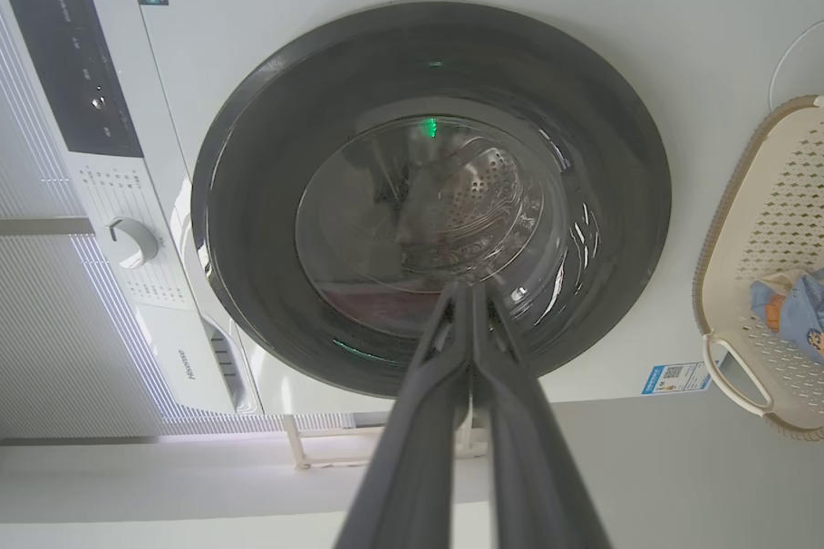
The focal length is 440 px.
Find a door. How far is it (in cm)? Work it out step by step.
Position in the image: (240, 195)
Endpoints: (204, 226), (667, 162)
Size in the image = √((667 − 204)² + (226 − 162)²) = 467 px
Physical size ≈ 44.3 cm
Distance = focal length × physical size / size in the image = 440 × 44.3 / 467 = 41.7 cm
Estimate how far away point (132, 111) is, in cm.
40.6
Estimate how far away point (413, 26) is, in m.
0.33
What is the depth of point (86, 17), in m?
0.36
